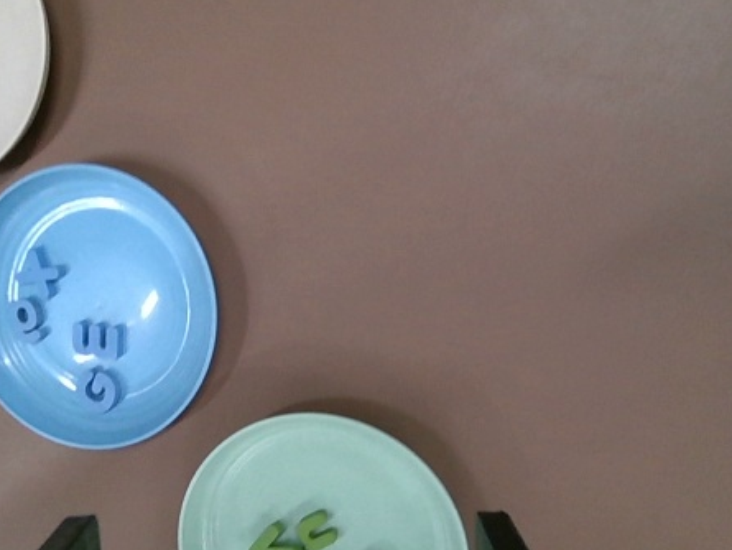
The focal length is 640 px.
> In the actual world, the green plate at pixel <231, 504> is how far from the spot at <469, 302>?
About 0.220 m apart.
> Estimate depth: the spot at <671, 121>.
That's 0.386 m.
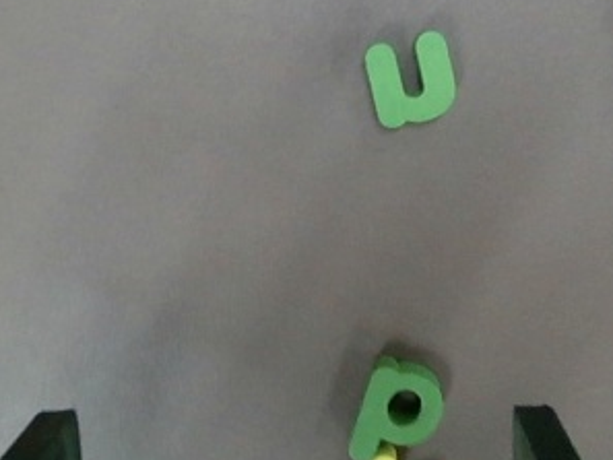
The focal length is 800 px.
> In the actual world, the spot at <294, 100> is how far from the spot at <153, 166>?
About 0.046 m apart.
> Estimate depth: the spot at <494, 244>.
That's 0.239 m.
